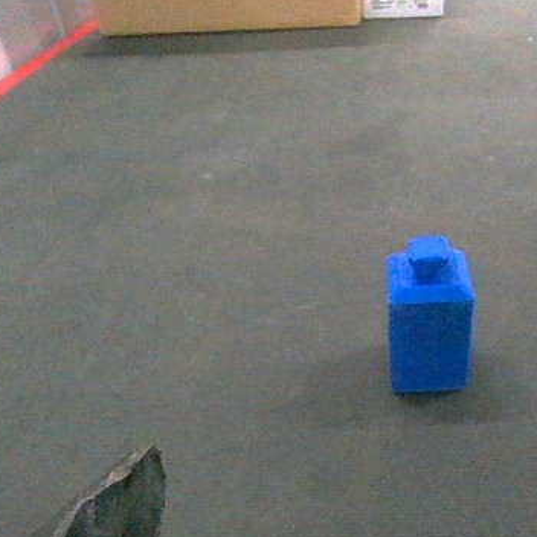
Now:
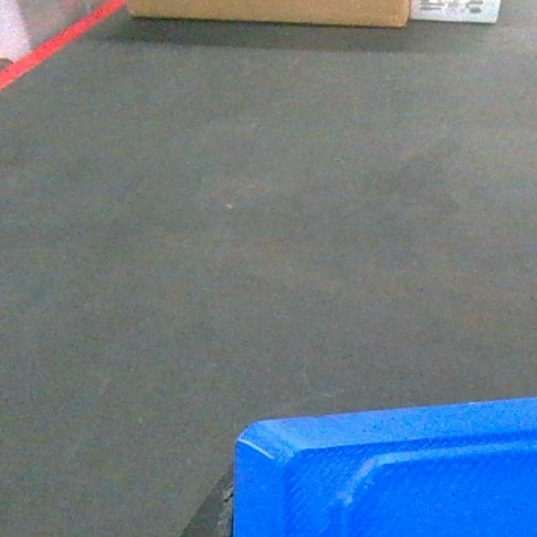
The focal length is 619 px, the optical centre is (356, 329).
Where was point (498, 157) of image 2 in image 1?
[446, 120]
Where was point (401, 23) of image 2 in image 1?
[356, 22]
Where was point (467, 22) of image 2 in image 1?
[416, 17]
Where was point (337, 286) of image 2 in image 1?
[307, 227]
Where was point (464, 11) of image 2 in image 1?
[412, 7]
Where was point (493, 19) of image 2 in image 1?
[439, 12]
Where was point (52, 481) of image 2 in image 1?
[68, 388]
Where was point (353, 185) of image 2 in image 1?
[317, 152]
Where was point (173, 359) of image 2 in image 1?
[165, 293]
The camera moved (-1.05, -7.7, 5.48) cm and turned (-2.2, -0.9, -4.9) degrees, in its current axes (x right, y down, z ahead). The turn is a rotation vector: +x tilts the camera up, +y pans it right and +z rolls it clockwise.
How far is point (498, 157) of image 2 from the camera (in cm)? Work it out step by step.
Match in image 1: (446, 120)
Lens distortion: small
With the camera's turn undone = (446, 120) rotated by (2.2, 0.9, 4.9) degrees = (476, 102)
Parallax in y = 102 − 157 = -55 px
Pixels from centre = 102 − 329 = -227 px
Depth = (focal length × move down − pixels from centre × move ahead) / parallax = (619 × (-7.7) − (-227) × 5.48) / (-55) = (-4766.3 − (-1243.96)) / (-55) = -3522.34 / (-55) = 64.0 cm
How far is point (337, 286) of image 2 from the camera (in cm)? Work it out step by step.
Match in image 1: (307, 227)
Lens distortion: small
With the camera's turn undone = (307, 227) rotated by (2.2, 0.9, 4.9) degrees = (326, 199)
Parallax in y = 199 − 286 = -87 px
Pixels from centre = 199 − 329 = -130 px
Depth = (focal length × move down − pixels from centre × move ahead) / parallax = (619 × (-7.7) − (-130) × 5.48) / (-87) = (-4766.3 − (-712.4)) / (-87) = -4053.9 / (-87) = 46.6 cm
